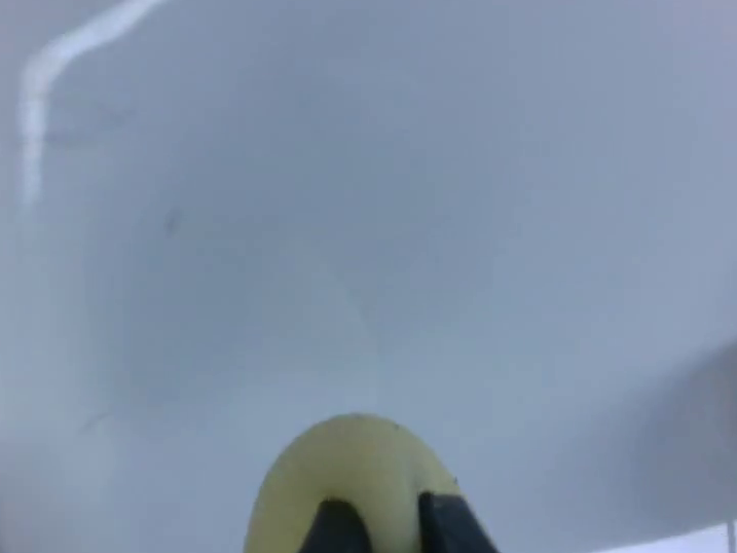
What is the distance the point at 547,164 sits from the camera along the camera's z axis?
19.3 cm

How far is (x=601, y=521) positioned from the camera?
0.207m

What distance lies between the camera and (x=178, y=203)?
0.182m

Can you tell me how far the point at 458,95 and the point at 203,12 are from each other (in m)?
0.052

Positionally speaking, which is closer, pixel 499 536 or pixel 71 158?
pixel 71 158

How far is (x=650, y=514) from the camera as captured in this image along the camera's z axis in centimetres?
20.9

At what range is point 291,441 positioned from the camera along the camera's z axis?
18.9 cm

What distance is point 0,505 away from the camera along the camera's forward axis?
0.167 metres

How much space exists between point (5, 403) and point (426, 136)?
0.313 ft

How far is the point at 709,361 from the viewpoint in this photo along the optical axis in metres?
0.206

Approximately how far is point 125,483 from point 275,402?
3.4 centimetres

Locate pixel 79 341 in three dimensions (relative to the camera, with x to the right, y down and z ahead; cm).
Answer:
(-5.6, 1.3, 18.0)

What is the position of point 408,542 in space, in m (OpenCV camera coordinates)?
(0.004, 0.030, 0.102)

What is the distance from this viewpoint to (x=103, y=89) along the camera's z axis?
0.173m

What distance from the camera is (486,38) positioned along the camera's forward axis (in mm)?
187

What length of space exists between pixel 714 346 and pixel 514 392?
4.6 cm

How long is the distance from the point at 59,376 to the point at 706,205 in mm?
138

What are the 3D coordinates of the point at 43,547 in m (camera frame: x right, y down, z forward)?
(-0.062, 0.052, 0.174)

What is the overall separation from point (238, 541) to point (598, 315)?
0.091 m

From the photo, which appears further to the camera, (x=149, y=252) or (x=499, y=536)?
(x=499, y=536)

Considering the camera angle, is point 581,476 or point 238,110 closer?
point 238,110
